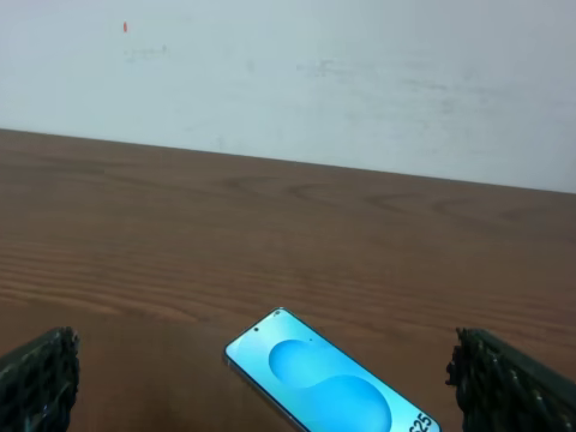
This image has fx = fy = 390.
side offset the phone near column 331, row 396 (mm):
right 48
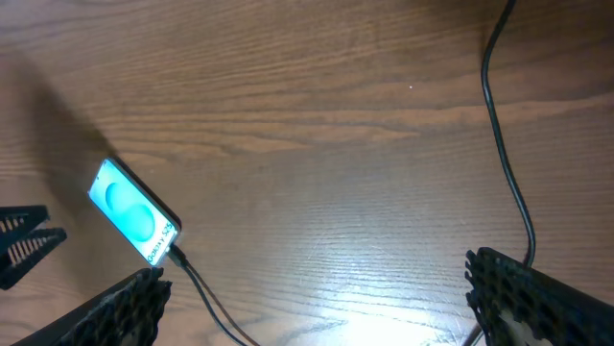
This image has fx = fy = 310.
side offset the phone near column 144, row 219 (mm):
left 199
